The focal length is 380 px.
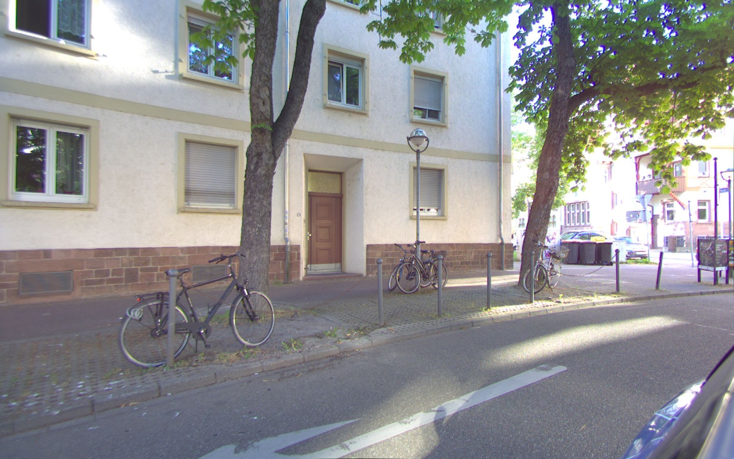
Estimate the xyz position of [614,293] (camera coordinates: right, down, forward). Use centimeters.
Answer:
(579, 151, 869)

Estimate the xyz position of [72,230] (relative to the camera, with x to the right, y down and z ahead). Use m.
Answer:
(-5.76, 0.10, 7.53)

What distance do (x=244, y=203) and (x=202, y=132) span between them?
3.82 metres

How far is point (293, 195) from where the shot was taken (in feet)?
33.8

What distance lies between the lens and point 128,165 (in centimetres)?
815

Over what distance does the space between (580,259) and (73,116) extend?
61.6ft

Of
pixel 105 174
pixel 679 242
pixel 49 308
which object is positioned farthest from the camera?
pixel 679 242

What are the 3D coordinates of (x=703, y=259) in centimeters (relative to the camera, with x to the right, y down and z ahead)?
(1024, 100, 1136)

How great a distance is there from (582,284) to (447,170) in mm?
5150

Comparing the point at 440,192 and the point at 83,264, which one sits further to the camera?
the point at 440,192

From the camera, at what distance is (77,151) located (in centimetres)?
807

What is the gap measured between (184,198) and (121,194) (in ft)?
4.19

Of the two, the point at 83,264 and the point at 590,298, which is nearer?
the point at 83,264

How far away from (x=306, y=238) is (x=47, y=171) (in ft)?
19.7

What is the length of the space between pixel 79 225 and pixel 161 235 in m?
1.49

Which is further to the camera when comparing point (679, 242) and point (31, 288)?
point (679, 242)

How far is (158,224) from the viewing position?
848 cm

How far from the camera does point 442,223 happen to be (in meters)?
12.6

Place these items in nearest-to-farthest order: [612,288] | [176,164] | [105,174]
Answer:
[105,174], [176,164], [612,288]

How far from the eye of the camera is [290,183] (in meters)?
10.3

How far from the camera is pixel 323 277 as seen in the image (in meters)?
10.7

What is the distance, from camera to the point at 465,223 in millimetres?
12985

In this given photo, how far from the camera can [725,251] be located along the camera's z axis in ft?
35.4
